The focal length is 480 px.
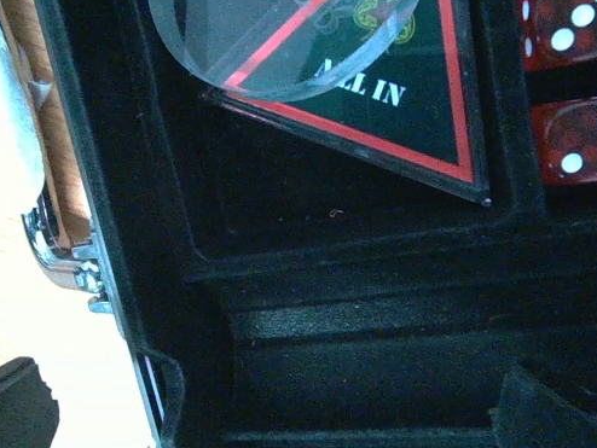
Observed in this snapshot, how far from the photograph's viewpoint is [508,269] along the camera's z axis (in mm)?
113

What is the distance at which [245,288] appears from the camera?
124 millimetres

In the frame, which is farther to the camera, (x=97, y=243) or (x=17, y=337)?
(x=17, y=337)

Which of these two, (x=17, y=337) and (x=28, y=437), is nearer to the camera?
(x=28, y=437)

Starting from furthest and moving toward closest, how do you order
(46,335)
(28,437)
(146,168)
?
(46,335) > (146,168) > (28,437)

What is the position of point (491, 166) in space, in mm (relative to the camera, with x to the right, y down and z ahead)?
(40, -12, 102)

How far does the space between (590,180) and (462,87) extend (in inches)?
1.22

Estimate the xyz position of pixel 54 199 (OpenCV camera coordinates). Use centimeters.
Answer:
(-7.2, -0.7, 13.5)

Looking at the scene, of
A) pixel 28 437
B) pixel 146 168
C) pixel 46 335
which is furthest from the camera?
pixel 46 335

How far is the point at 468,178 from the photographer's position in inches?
4.23

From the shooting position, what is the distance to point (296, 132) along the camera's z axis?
0.11 metres

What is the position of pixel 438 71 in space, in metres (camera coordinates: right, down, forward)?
(0.030, -0.033, 0.103)

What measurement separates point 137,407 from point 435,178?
0.390ft

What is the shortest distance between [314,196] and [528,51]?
2.17 inches

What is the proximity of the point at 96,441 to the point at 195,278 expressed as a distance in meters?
0.09

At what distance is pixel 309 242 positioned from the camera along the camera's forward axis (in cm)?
10.7

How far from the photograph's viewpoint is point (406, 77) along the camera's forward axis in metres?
0.10

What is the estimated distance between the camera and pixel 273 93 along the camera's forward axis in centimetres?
10.1

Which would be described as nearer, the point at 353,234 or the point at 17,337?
the point at 353,234

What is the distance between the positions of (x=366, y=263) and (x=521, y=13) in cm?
6.1

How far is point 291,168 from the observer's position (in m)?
0.12

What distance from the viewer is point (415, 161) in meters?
0.11

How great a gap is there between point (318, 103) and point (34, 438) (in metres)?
0.09
